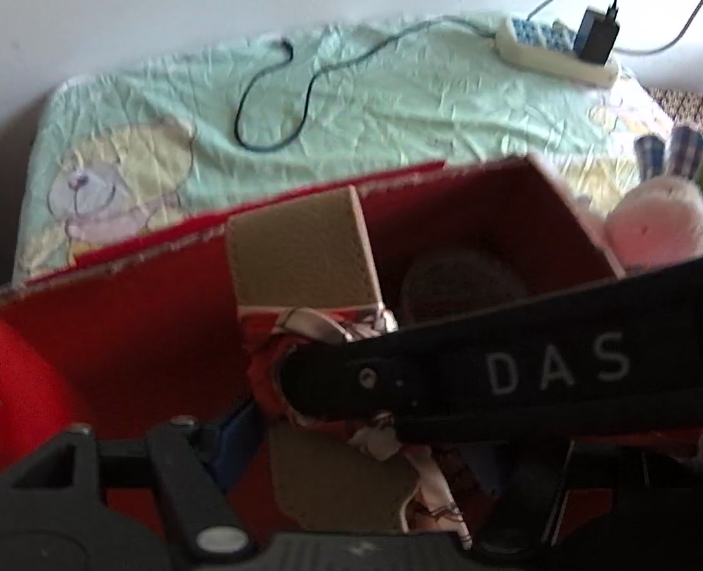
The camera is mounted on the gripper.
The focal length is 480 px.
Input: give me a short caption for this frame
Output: A black gripper works over an open red box beside a bed with a cartoon-print sheet.
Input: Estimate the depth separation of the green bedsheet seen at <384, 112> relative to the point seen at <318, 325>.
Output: 13.4 in
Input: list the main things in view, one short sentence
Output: There's a black gripper, a red box, a tan item with patterned fabric, a pale green sheet, a power strip with a plug and cable, and part of a pink plush toy.
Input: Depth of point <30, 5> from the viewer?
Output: 15.0 in
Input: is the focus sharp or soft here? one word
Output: Soft
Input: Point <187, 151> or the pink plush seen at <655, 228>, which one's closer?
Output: The pink plush seen at <655, 228>
